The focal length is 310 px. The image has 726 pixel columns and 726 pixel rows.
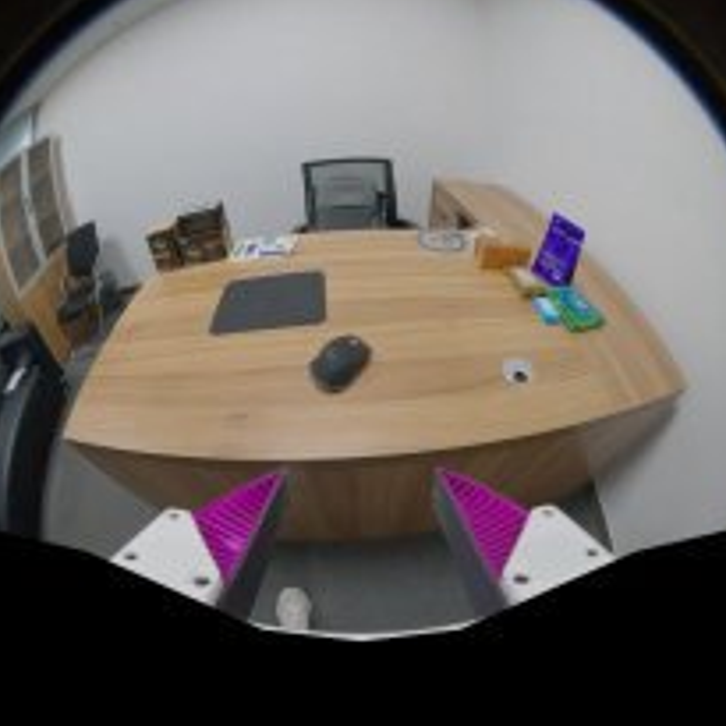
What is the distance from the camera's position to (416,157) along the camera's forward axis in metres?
1.678

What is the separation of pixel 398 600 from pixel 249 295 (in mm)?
1046

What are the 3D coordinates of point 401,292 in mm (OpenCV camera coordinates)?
(89, -162, 693)

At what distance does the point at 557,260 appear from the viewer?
691 mm

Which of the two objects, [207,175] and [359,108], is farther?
[207,175]

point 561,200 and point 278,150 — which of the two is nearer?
point 561,200

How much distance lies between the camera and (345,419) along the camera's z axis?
468 millimetres

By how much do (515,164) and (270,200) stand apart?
156.9 cm

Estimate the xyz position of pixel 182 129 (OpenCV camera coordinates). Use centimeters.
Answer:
(-119.3, -154.0, 129.8)

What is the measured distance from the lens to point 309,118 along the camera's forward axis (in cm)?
143.7

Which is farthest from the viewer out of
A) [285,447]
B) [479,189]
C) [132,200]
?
[132,200]

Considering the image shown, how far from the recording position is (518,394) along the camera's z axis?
0.493 m

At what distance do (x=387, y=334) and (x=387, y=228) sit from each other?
0.945 meters

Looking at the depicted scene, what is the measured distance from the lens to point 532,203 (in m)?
1.280

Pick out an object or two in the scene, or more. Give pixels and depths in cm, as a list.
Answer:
- black mouse [338,363]: 49.3 cm
- purple-and-white box [557,246]: 67.8 cm
- dark mouse mat [267,302]: 66.9 cm
- large wooden desk [426,409]: 48.0 cm
- black office chair [345,200]: 119.7 cm

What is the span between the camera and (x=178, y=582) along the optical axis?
0.057 metres

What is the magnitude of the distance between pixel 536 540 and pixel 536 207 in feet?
5.484

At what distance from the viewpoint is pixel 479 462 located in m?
0.497
